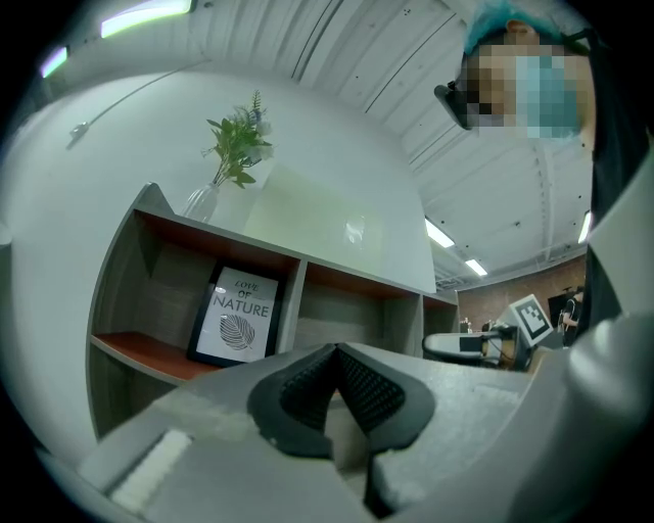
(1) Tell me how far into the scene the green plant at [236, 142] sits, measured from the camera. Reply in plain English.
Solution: Depth: 231mm.
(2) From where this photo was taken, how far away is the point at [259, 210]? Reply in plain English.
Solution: Approximately 367mm.
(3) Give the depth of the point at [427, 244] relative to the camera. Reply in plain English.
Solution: The depth is 721mm.
